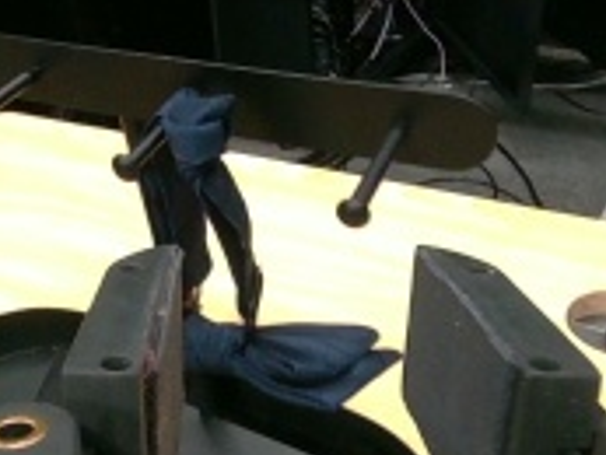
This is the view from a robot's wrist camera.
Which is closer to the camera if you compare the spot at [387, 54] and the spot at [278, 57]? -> the spot at [278, 57]
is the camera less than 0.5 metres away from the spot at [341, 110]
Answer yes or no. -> yes
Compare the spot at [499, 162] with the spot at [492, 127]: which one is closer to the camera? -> the spot at [492, 127]
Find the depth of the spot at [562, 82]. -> about 1.94 metres
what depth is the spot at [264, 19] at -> about 1.54 metres
